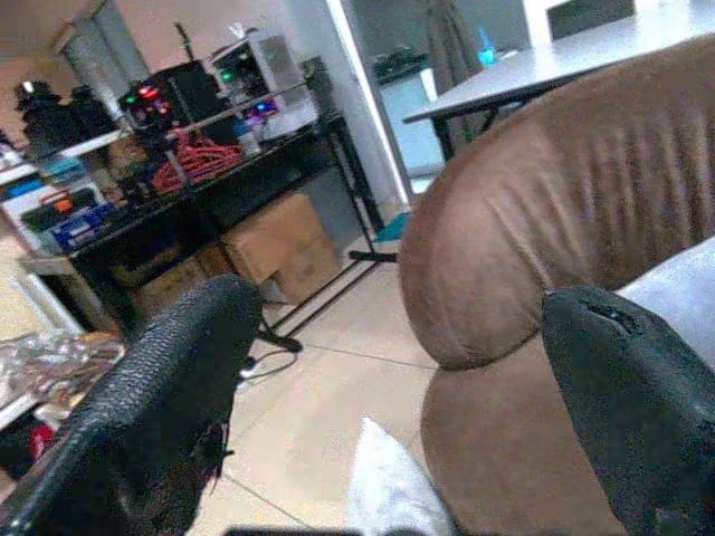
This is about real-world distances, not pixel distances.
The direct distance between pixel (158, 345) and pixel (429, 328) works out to 0.712 meters.
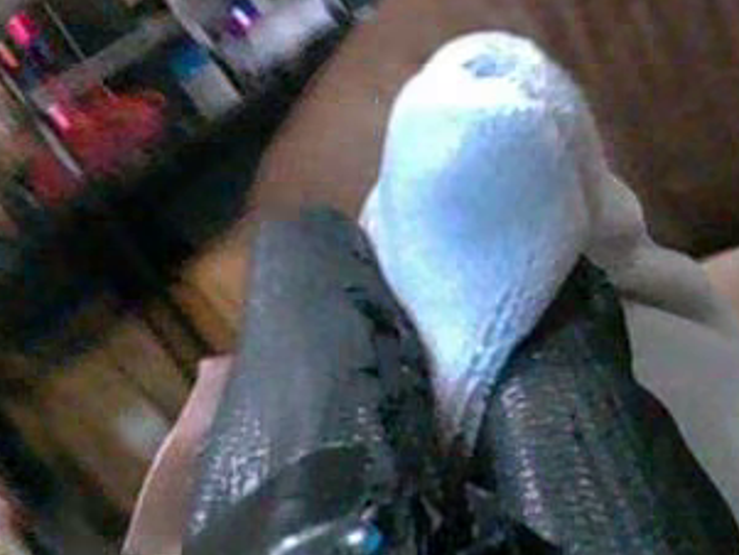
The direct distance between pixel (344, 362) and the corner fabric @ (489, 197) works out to 0.016 meters.
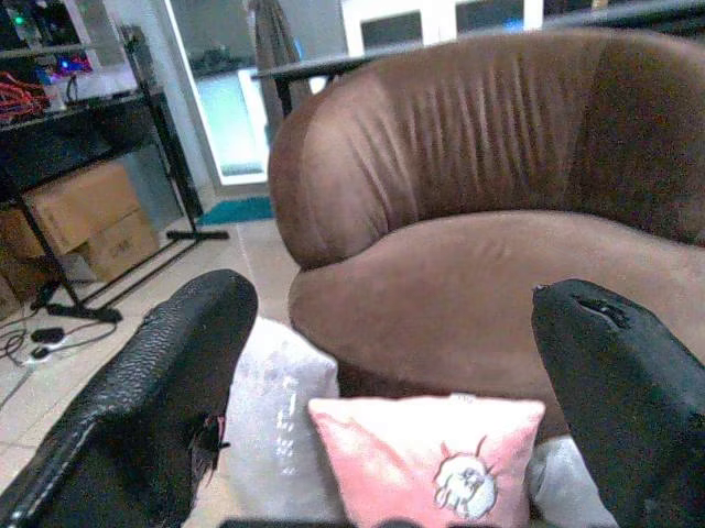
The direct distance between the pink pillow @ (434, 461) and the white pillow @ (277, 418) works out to 0.237 meters.
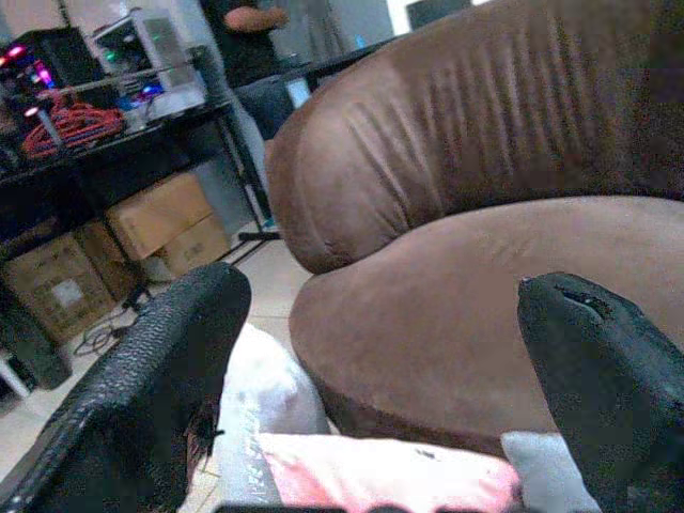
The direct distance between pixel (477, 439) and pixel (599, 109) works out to 0.583 meters.
